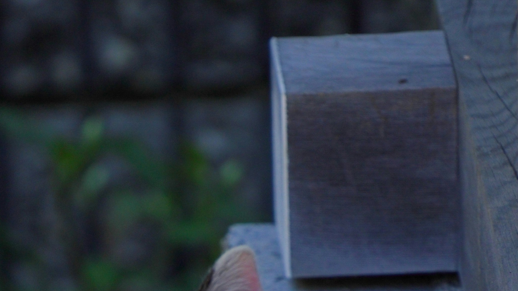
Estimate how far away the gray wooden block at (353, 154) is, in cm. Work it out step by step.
Opposite edges: (368, 33), (367, 276)
Real size ≈ 10.8 cm
Size in pixels = √((368 − 367)² + (276 − 33)²) = 243 px
Focal length ≈ 8070 px
Depth = focal length × real size ÷ size in pixels = 8070 × 10.8 ÷ 243 = 358.7 cm
